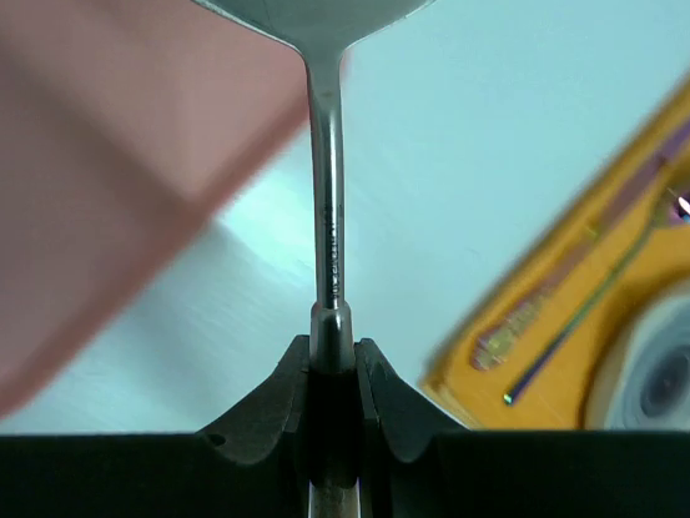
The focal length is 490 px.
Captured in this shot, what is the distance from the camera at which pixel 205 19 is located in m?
0.181

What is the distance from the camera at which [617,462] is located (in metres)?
0.032

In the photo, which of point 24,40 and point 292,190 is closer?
point 24,40

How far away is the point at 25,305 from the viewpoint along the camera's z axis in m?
0.180

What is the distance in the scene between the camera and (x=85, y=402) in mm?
201

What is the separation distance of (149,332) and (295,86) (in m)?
0.118

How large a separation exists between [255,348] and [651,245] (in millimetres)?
275

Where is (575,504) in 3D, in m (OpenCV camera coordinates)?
(0.015, 0.016, 0.030)

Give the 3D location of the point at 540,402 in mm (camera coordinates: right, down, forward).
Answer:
(132, 97, 327)

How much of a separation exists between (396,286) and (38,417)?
0.170 meters

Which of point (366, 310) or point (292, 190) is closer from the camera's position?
point (292, 190)

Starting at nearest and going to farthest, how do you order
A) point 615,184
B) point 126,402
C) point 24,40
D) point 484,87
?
point 24,40 → point 126,402 → point 484,87 → point 615,184

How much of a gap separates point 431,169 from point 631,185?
14.8cm

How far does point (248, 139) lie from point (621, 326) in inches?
11.41

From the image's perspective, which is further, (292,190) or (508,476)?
(292,190)

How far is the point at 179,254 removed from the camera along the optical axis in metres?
0.201

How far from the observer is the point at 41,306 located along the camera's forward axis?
18.3 cm

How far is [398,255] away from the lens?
0.820ft

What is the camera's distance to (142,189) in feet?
0.613

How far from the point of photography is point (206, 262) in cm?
20.8

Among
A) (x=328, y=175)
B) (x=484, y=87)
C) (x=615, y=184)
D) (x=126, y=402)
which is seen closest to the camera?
(x=328, y=175)

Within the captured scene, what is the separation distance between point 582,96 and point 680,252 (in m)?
0.156

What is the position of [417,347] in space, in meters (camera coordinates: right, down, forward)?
(0.040, 0.050, 0.274)
